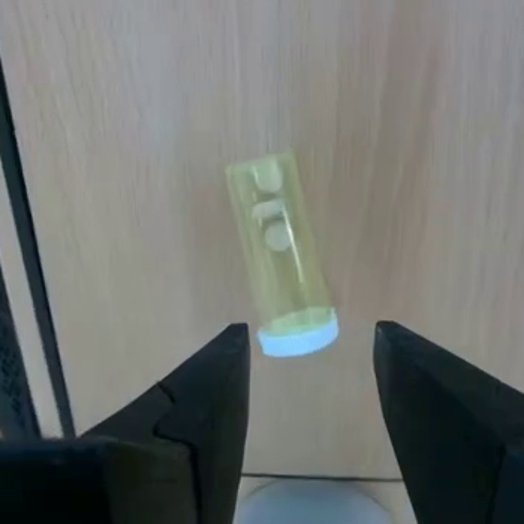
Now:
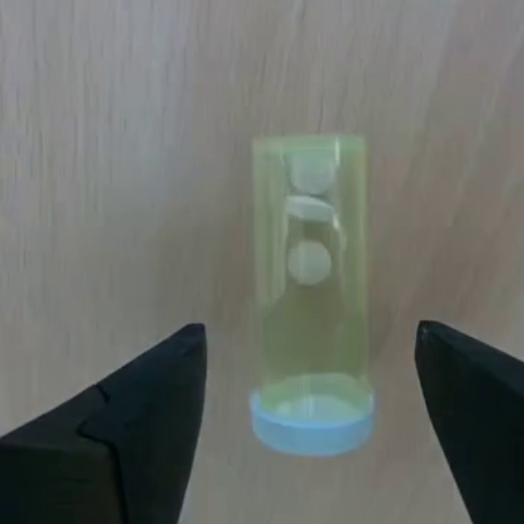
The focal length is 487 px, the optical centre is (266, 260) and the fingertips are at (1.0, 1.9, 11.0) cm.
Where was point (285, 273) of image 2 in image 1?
[264, 249]
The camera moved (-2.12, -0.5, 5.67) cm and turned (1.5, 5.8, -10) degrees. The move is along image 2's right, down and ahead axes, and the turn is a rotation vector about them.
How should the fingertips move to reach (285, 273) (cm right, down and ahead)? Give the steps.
In image 1: (264, 249)
Lens distortion: small
Without the rotation = (264, 249) rotated by (-1.5, -5.8, 10) degrees = (216, 257)
Shift in x = 216 − 285 = -69 px
Pixels from centre = 216 − 266 = -50 px
Depth = (focal length × move right − pixels from centre × move ahead) ÷ shift = (487 × (-2.12) − (-50) × 5.67) ÷ (-69) = (-1032.44 − (-283.5)) ÷ (-69) = -748.94 ÷ (-69) = 10.9 cm
Right of the camera = (x − centre x) × depth ÷ focal length = (285 − 266) × 10.9 ÷ 487 = 0.4 cm
Down from the camera = (y − centre y) × depth ÷ focal length = (273 − 260) × 10.9 ÷ 487 = 0.3 cm
From the fingertips = (right, down, depth) − fingertips = (0.4, 0.3, 10.9) − (1.0, 1.9, 11.0) = (-0.6, -1.6, -0.1) cm
Is that point where the fingertips would close? maybe
